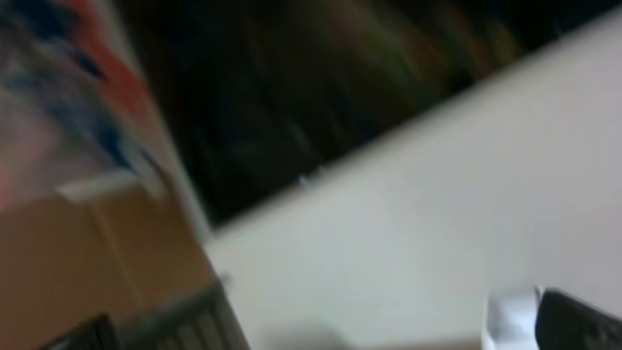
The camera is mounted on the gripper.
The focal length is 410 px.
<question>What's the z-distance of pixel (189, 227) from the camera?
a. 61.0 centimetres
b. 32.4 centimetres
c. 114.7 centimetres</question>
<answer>c</answer>
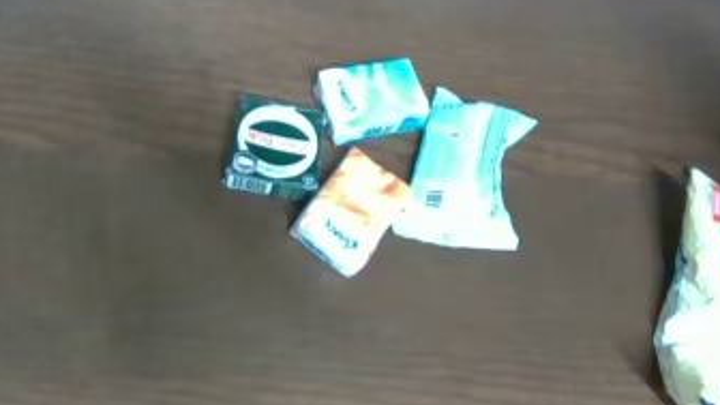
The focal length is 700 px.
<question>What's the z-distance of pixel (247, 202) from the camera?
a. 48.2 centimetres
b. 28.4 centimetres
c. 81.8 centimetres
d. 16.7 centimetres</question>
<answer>a</answer>
